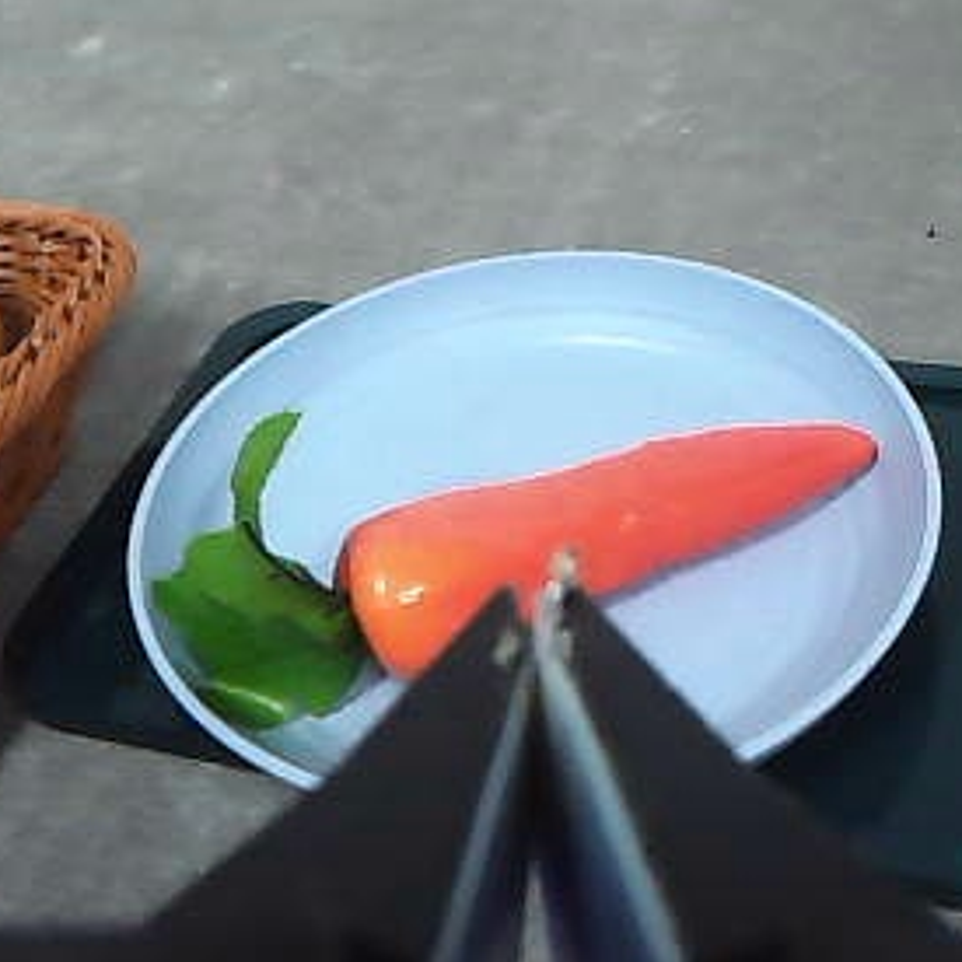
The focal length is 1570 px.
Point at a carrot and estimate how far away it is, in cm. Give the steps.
Position in the image: (652, 505)
Edge pixels: (586, 463), (634, 583)
Size in the image = sqrt((634 - 586)**2 + (583 - 463)**2) = 129 px
Actual size ~ 3.0 cm
Depth = focal length * actual size / size in the image = 1570 * 3.0 / 129 = 36.5 cm
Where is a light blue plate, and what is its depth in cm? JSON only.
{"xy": [526, 362], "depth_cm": 45.3}
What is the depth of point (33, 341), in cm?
40.0
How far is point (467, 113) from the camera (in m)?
0.593
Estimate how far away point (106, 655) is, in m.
0.392
